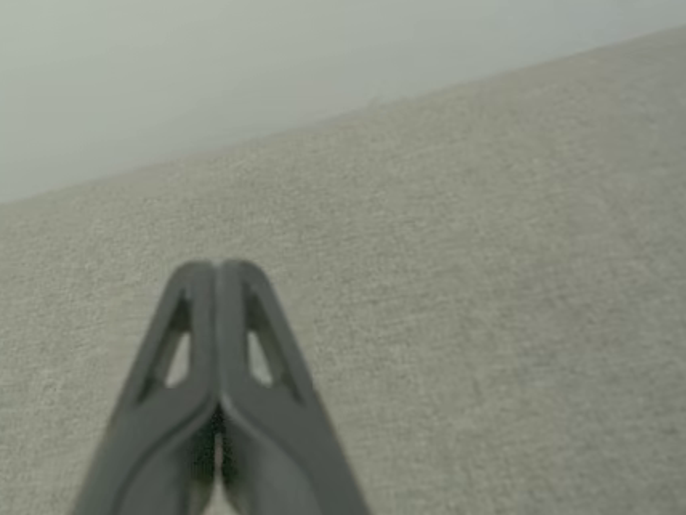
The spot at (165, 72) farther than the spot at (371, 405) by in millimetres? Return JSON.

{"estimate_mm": 361}

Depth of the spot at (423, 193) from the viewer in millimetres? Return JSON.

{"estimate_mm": 346}

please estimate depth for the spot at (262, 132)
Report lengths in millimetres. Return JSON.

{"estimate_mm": 648}

